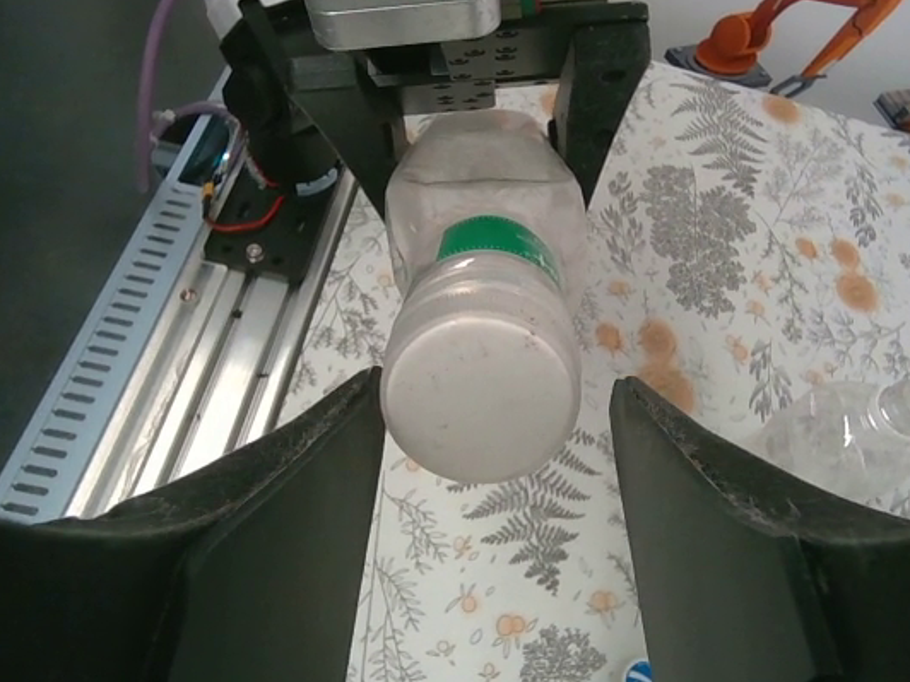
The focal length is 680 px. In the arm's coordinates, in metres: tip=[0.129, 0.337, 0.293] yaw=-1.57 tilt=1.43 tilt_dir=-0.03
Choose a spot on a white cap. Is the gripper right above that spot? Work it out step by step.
White cap: pixel (479, 387)
Spot straight below the gripper: (496, 389)
Gap right in the image: about -0.007 m
Gap up in the image: about -0.008 m
Image right, in the arm's axes = (cos(yaw), sin(yaw)) = (cos(-1.57), sin(-1.57)) = (0.001, -1.000)
Image up, in the arm's axes = (-sin(yaw), cos(yaw)) = (1.000, 0.001)
Move = gap right * image right + gap up * image up = -0.007 * (0.001, -1.000) + (-0.008) * (1.000, 0.001) = (-0.008, 0.007) m
Target = tip + move = (0.129, 0.337) + (-0.008, 0.007) = (0.121, 0.344) m
Length of the move = sqrt((-0.008)^2 + 0.007^2) = 0.011 m
Lined up (within 0.02 m)? 0.011 < 0.02, so yes
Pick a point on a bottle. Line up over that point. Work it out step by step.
Bottle: pixel (852, 438)
Spot straight below the gripper: (496, 389)
Gap right in the image: about 0.227 m
Gap up in the image: about 0.066 m, ignoring height (the point only appears below the landing spot because of the viewpoint)
Image right, in the arm's axes = (cos(yaw), sin(yaw)) = (cos(-1.57), sin(-1.57)) = (0.001, -1.000)
Image up, in the arm's axes = (-sin(yaw), cos(yaw)) = (1.000, 0.001)
Move = gap right * image right + gap up * image up = 0.227 * (0.001, -1.000) + 0.066 * (1.000, 0.001) = (0.066, -0.227) m
Target = tip + move = (0.129, 0.337) + (0.066, -0.227) = (0.195, 0.110) m
Length of the move = sqrt(0.066^2 + (-0.227)^2) = 0.236 m
Already lined up (within 0.02 m)? 0.236 >= 0.02, so no
